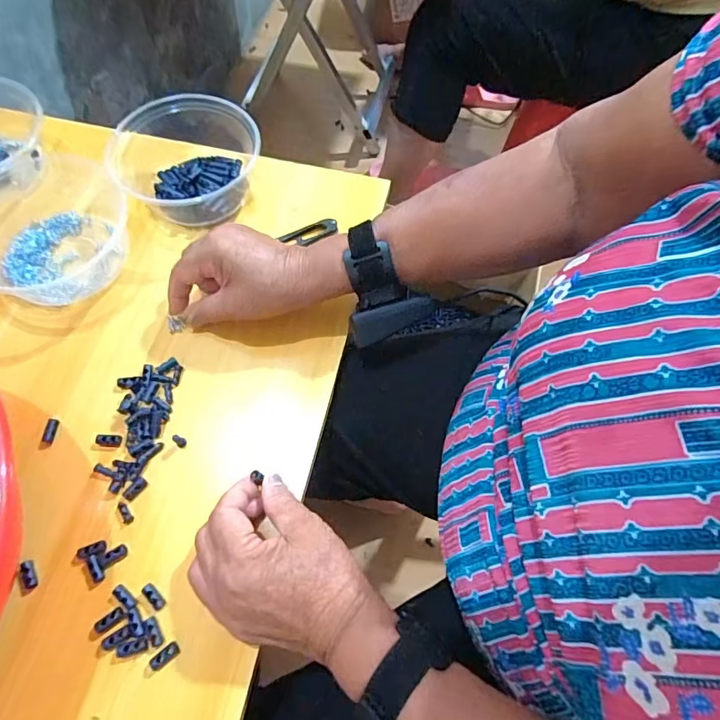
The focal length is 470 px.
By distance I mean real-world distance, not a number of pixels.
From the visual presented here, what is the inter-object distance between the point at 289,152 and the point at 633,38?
771mm

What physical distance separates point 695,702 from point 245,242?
0.358 m

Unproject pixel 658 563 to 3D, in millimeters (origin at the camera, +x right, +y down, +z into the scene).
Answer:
(110, 75, 174)

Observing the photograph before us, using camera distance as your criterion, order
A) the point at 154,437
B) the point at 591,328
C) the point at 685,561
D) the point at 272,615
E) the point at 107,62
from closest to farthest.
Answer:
the point at 685,561 → the point at 591,328 → the point at 272,615 → the point at 154,437 → the point at 107,62

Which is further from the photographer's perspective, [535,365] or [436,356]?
[436,356]

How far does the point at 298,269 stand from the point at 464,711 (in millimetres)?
300

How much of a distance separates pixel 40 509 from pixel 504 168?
1.373 ft

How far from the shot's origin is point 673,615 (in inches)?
6.56

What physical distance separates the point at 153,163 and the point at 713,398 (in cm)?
50.6

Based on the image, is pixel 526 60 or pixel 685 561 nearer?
pixel 685 561

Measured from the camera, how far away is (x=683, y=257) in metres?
0.196

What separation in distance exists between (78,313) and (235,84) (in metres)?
1.180

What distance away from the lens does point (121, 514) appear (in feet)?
1.155

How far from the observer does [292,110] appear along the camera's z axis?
4.140 ft

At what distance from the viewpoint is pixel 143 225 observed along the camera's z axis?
46.1 cm

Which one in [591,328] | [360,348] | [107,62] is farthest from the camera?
[107,62]

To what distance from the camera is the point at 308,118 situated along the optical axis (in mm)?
1250

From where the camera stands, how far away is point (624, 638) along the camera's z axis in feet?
0.581

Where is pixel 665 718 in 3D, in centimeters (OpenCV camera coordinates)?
(10.4, 12.2, 16.1)

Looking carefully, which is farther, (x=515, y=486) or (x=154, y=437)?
(x=154, y=437)

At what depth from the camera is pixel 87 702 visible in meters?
0.307

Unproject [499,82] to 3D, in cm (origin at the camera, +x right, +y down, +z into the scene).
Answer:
(24.1, -48.0, 81.4)

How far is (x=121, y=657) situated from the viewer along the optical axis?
312 millimetres
